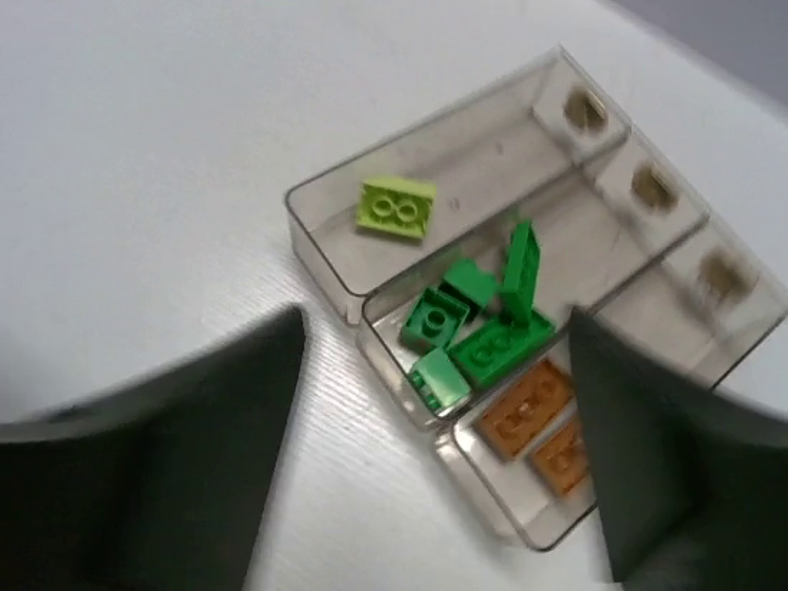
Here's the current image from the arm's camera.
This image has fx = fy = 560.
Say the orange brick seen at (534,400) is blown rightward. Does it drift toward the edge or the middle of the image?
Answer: the edge
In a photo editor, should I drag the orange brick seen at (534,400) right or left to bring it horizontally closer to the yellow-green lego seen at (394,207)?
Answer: left
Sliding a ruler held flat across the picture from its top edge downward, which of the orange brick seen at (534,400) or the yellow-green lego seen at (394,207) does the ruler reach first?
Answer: the yellow-green lego
